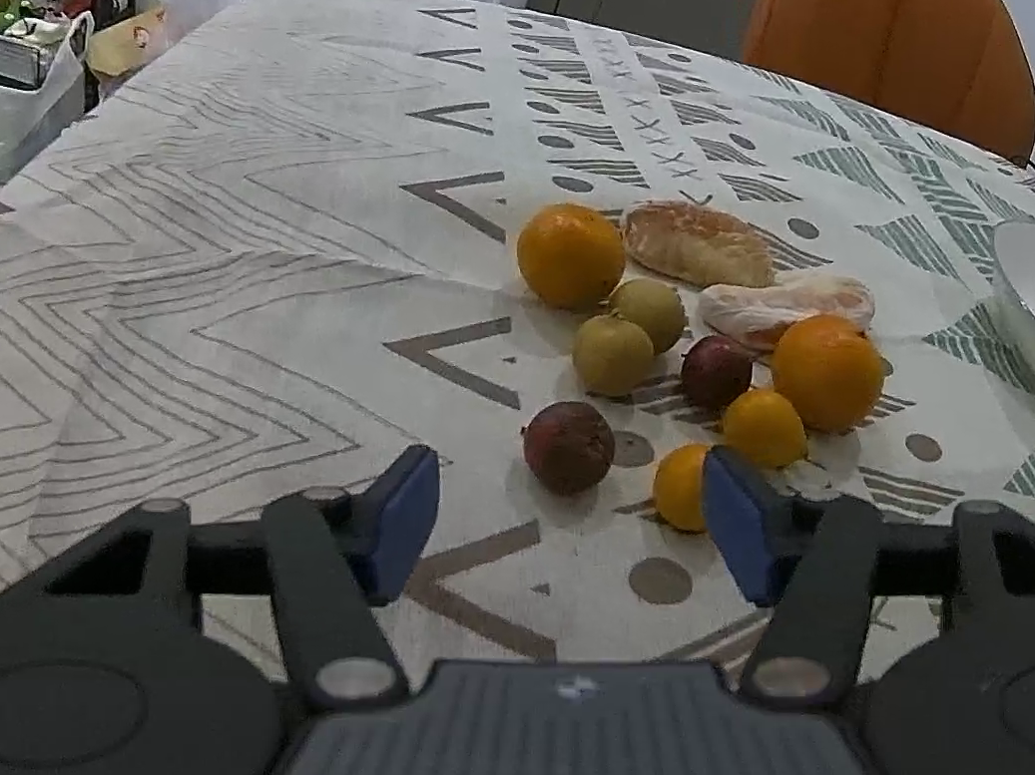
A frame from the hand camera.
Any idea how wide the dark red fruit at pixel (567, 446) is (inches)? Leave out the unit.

1.0

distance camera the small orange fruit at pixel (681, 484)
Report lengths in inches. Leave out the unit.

7.7

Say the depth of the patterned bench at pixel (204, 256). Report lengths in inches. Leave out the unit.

9.1

